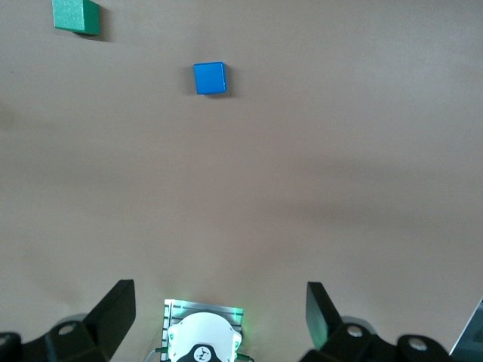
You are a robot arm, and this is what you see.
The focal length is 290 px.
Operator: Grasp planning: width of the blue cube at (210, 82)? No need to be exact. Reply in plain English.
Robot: About 5 cm across.
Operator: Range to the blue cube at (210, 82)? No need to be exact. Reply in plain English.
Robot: 49 cm, roughly.
